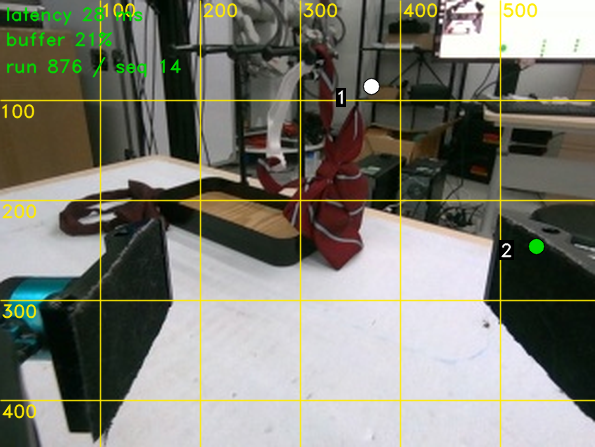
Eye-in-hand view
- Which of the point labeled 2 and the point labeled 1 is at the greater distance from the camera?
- The point labeled 1
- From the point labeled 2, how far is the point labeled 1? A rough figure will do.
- 344 cm
